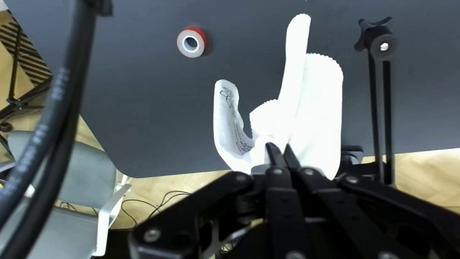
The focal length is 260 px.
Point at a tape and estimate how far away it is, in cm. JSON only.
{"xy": [183, 40], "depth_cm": 49.1}
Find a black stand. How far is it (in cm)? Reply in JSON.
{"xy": [387, 104], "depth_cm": 31.3}
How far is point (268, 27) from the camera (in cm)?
48.2
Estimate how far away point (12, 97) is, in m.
1.268
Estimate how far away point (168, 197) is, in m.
2.156
